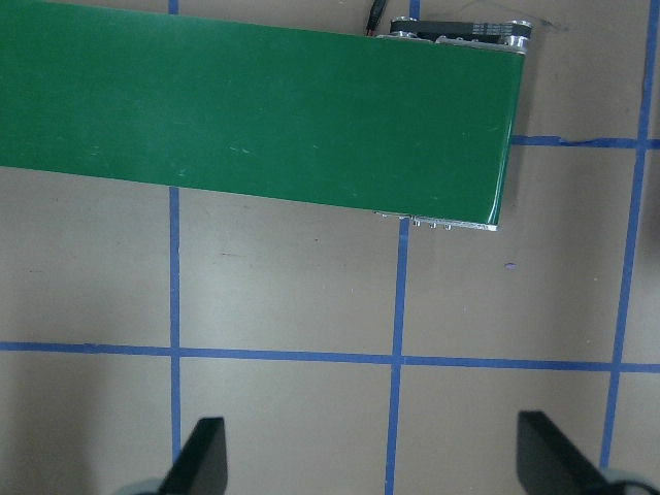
> Tell me the distance between the camera and the point at column 248, row 268. No need to be exact.
516mm
> In three-dimensional space, how far apart are the point at column 641, row 295 and the point at column 83, row 229? No need to be exact.
607mm
> Measure the straight-line distance from the point at column 248, row 268 to the point at column 106, row 69. No need to be exact.
232mm
> Is the point at column 22, row 36 located more distant from the camera compared to the point at column 83, row 229?
nope
> Which lies at a shorter distance from the camera: the point at column 243, row 310 or the point at column 106, row 69?
the point at column 106, row 69
> What's the range from the camera to the point at column 44, row 110? No need to be exact.
431mm
> What's the 3D distance the point at column 243, row 310 to the point at column 22, row 36? No need to be exact.
332mm
> In this photo, does the point at column 641, row 295 lie less than 300mm from the point the shot was taken from?
nope
